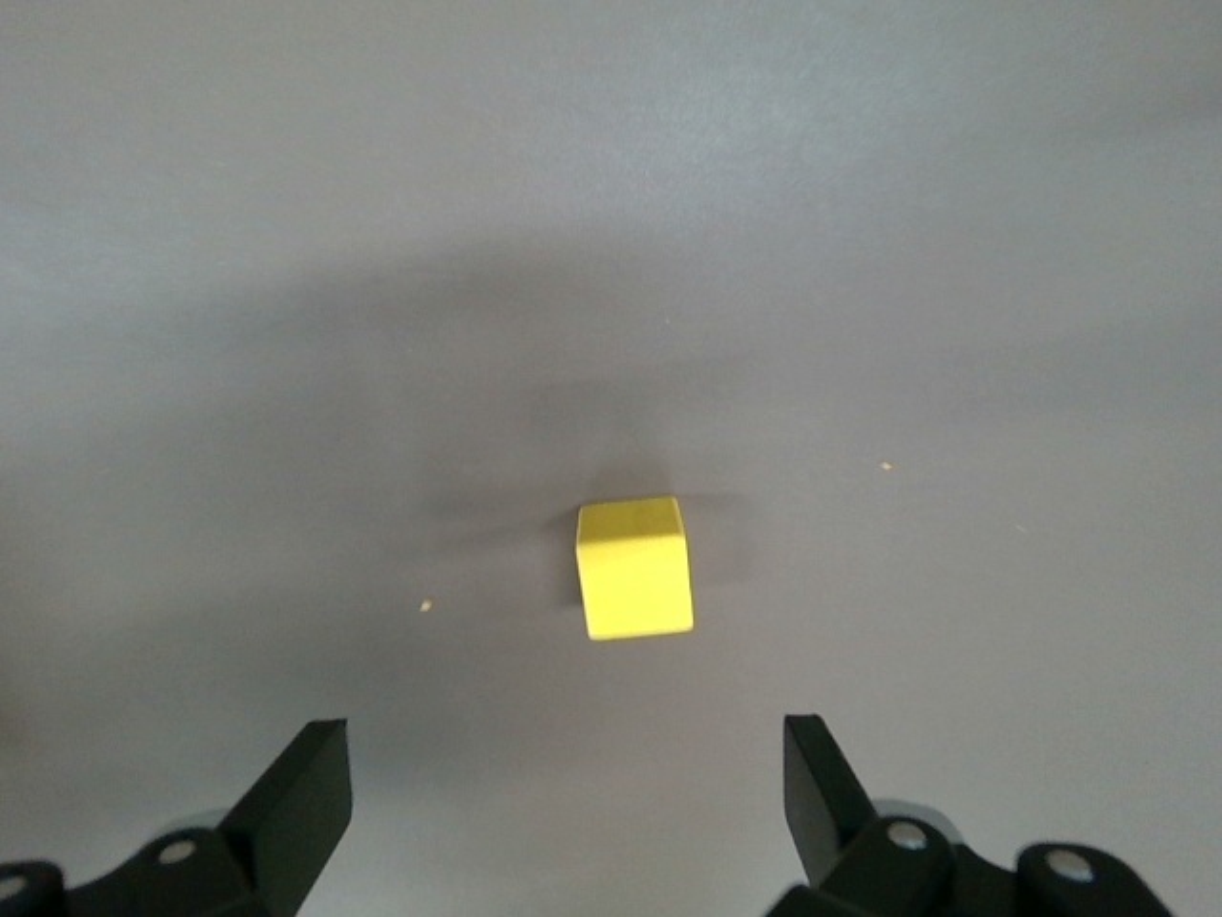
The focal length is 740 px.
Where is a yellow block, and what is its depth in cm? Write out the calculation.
Pixel: (631, 539)
Edges: (626, 502), (640, 635)
Span in the image = sqrt((640 - 626)**2 + (635 - 502)**2) = 134 px
Physical span ~ 6.5 cm
Distance from the camera = focal length * physical span / span in the image = 740 * 6.5 / 134 = 35.9 cm
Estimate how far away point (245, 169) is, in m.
0.324
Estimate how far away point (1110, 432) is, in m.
0.363
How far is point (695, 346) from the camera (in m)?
0.350
